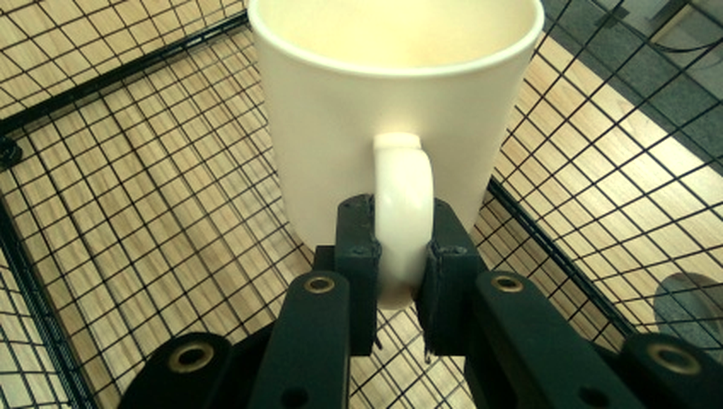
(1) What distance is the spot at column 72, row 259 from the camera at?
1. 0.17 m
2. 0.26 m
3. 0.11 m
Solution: 1
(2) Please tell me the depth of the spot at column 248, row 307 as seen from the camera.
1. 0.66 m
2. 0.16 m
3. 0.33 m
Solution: 2
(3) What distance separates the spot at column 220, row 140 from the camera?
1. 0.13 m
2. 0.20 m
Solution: 2
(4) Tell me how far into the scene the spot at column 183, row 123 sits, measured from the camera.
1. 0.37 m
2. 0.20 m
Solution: 2
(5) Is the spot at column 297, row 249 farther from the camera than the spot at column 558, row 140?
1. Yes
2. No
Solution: 2
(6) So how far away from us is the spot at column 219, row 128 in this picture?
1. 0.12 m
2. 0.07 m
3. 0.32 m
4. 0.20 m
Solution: 4
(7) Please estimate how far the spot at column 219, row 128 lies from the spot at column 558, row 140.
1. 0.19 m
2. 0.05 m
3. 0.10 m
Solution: 1
